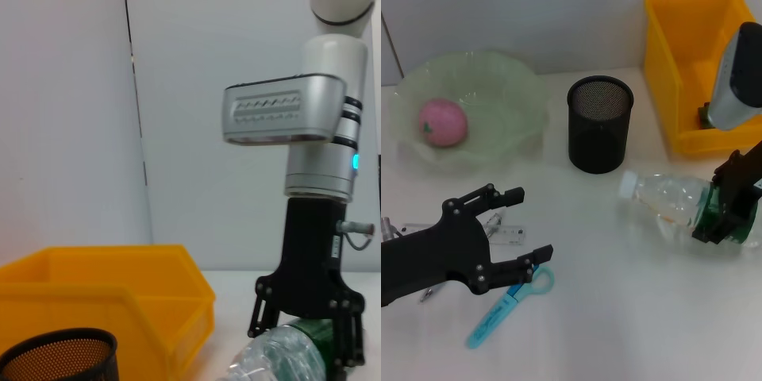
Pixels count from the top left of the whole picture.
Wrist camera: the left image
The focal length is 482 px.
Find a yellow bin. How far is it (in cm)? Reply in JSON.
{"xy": [97, 294], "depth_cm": 42.6}
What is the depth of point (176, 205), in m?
0.835
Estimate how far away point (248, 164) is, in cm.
78.7
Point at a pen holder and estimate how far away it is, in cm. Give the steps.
Position in the image: (57, 358)
Opposite edges: (1, 354), (116, 354)
Size in pixels = 116 - 1 = 115 px
Actual size: about 8.1 cm
Distance from the camera = focal length * actual size / size in pixels = 482 * 8.1 / 115 = 33.9 cm
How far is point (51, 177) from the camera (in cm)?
60.5
